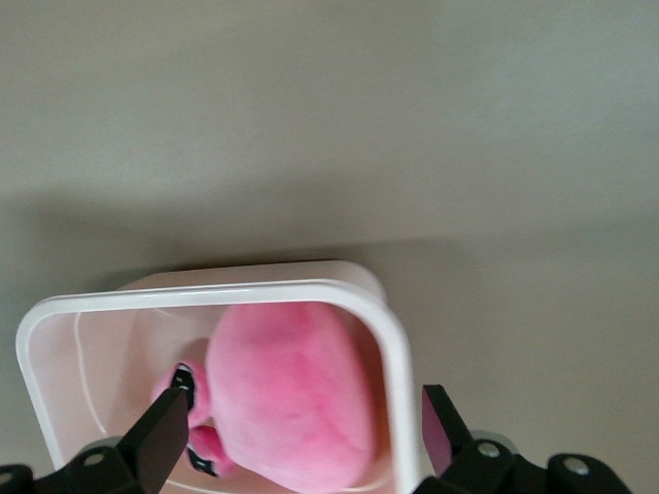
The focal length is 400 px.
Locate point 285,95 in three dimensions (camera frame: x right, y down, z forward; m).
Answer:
(-0.044, -0.147, 0.380)

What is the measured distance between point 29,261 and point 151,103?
261mm

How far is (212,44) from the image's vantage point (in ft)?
1.24

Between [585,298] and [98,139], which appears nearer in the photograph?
[585,298]

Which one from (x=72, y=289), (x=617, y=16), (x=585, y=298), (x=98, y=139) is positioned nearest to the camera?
(x=617, y=16)

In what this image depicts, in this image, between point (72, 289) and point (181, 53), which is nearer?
point (181, 53)

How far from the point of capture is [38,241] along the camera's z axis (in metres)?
0.47

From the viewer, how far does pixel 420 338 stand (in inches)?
16.49

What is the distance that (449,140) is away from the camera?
364 mm

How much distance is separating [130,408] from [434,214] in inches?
15.30

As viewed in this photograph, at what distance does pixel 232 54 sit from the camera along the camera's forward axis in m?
0.38

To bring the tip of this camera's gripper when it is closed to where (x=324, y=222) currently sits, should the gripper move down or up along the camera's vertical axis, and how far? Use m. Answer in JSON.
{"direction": "up", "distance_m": 0.086}

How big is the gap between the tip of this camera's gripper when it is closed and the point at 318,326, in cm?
15.6

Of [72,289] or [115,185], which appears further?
[72,289]

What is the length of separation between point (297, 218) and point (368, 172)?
8.6 cm

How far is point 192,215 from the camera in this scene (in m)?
0.43

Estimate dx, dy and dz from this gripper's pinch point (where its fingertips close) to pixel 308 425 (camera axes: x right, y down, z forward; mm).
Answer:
(-8, 81, 153)

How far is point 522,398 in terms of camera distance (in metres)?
0.41

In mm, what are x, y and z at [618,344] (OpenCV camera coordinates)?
(278, 93, 383)

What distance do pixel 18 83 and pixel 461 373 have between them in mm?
568

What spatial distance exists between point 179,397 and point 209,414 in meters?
0.27

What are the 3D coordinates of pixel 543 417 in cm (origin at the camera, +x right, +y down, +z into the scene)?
(22.3, 17.8, 41.6)

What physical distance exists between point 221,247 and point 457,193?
0.818ft

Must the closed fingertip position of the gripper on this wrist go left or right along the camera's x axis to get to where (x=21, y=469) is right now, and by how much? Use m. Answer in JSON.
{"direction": "left", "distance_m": 0.066}

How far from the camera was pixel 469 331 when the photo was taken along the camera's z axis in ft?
1.34

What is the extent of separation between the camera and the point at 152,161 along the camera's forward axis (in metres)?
0.42

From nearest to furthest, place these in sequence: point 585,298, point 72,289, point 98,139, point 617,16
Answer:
point 617,16 < point 585,298 < point 98,139 < point 72,289
